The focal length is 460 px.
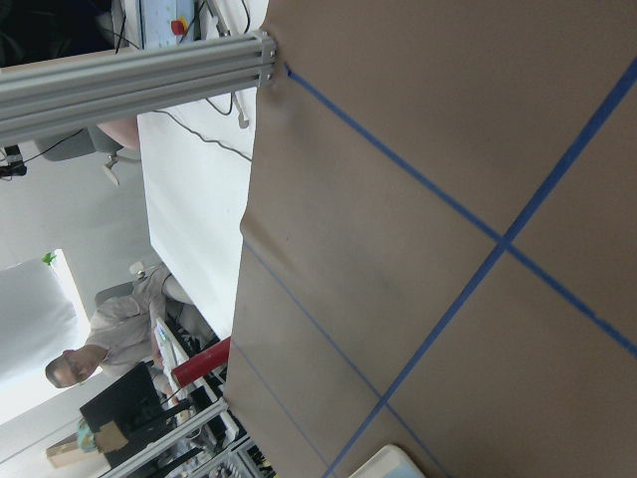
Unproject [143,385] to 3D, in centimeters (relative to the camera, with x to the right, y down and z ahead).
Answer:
(-82.9, 69.9, 216.8)

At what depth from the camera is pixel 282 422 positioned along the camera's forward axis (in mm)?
1161

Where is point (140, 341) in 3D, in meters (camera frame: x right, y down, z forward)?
(-0.997, 0.577, 2.563)

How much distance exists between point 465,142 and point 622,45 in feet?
0.492

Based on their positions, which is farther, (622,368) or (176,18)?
(176,18)

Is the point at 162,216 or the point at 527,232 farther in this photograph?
the point at 162,216

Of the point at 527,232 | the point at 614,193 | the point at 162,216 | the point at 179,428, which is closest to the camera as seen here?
the point at 614,193

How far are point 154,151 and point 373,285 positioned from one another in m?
0.994

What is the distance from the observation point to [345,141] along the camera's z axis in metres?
0.571

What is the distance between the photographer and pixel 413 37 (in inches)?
17.39

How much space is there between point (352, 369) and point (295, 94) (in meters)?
0.460

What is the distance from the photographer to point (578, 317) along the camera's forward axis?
42.4cm

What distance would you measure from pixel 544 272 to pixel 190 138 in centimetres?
94.4

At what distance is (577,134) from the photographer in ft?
1.193

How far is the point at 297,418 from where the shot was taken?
1.075m

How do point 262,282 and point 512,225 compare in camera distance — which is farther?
point 262,282

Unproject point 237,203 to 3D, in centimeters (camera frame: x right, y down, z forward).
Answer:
(-19.8, -8.1, 110.6)

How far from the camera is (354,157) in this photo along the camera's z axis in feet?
1.872

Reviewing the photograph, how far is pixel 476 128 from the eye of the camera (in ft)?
1.408

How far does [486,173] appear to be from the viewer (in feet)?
1.442

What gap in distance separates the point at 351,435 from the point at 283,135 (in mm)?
588

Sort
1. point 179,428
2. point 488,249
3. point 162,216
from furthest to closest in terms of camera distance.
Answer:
1. point 162,216
2. point 179,428
3. point 488,249

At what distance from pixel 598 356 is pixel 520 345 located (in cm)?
7.9
